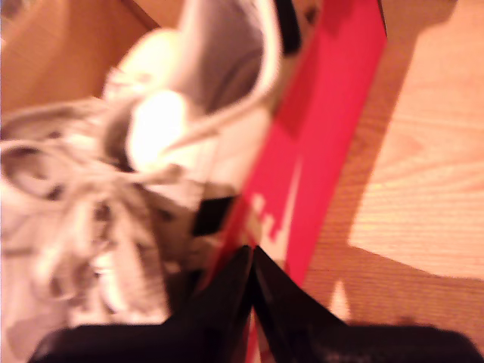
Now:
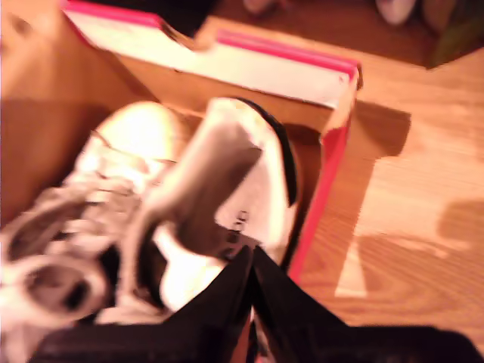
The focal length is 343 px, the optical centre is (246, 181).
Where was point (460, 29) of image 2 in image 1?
out of view
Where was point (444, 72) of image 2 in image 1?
out of view
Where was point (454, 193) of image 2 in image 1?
out of view
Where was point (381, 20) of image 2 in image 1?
out of view
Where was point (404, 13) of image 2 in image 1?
out of view
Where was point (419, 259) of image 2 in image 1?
out of view
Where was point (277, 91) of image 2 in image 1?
out of view
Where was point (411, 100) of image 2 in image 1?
out of view
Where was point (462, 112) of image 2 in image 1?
out of view
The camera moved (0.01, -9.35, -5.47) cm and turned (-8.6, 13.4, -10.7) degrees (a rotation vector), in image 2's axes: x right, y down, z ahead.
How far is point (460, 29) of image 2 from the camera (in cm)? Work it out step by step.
In image 1: out of view, so can't triangulate
Depth by eye ≈ 25.1 cm
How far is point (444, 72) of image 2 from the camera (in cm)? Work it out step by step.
In image 1: out of view, so can't triangulate
Depth by eye ≈ 28.9 cm
